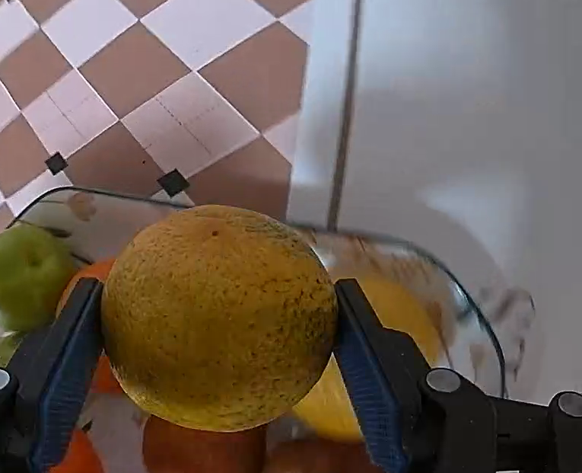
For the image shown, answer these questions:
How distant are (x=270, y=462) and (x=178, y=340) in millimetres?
121

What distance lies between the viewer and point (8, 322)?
20.0cm

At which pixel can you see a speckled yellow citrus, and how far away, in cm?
[217,328], 8.7 cm

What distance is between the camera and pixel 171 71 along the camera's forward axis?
9.31 inches

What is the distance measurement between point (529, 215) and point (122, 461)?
0.257 m

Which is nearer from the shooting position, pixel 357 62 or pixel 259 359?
pixel 259 359

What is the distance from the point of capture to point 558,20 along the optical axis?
0.616 feet

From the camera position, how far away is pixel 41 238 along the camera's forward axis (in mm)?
208

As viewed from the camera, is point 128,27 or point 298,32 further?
point 128,27

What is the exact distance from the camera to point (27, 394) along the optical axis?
6.6 cm

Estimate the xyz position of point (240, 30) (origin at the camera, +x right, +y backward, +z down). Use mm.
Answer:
(-24, -227, -106)

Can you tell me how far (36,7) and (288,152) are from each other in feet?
0.688

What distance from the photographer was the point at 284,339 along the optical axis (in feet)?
0.297

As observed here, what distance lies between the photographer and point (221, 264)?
90 mm

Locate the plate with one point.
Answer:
(478, 324)

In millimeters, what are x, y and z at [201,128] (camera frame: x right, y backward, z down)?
(-46, -234, -55)

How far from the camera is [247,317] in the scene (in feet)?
0.288

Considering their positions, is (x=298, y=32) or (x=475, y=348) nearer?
(x=475, y=348)

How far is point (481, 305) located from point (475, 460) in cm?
15.7
